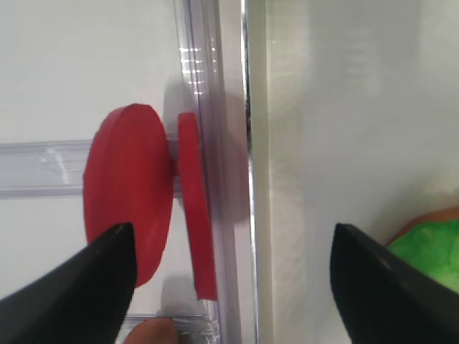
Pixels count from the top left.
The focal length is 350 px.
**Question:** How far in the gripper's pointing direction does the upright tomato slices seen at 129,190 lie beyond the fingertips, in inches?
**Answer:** 0.9 inches.

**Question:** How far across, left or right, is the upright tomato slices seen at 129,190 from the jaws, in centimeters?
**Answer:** Left by 4.1 centimeters.

